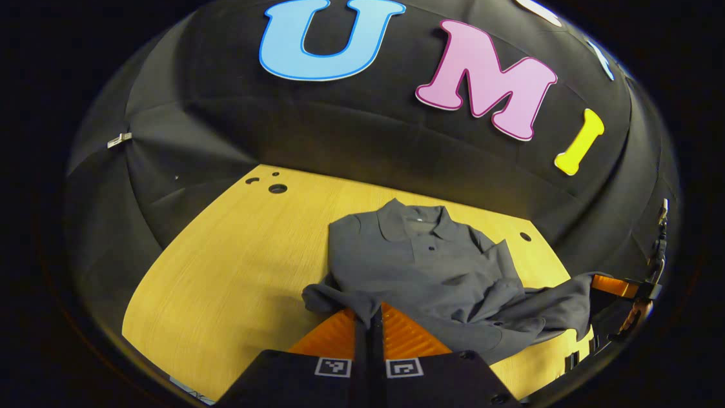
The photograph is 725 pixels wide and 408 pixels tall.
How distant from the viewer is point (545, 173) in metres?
0.46

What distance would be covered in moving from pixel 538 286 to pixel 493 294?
0.24 metres

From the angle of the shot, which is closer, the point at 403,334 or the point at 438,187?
the point at 403,334

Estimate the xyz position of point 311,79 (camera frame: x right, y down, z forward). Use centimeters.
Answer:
(-12.0, -32.9, 38.7)

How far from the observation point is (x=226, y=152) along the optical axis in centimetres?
56.3

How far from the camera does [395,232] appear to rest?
44.8 centimetres

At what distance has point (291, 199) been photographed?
0.50m

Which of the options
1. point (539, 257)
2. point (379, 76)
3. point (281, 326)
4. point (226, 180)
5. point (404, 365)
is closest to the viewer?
point (404, 365)

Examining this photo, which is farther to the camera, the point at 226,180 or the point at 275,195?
the point at 226,180

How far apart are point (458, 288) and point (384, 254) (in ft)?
0.51

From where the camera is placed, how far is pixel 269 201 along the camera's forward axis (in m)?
0.47

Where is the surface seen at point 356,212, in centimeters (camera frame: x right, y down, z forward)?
(-1.4, 2.2, 50.2)

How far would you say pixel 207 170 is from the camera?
55.3 centimetres

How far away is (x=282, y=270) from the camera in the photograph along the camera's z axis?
311mm

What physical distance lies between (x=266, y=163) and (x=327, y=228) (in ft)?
1.22

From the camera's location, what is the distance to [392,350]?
0.08 m

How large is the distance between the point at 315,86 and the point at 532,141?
59.4 cm
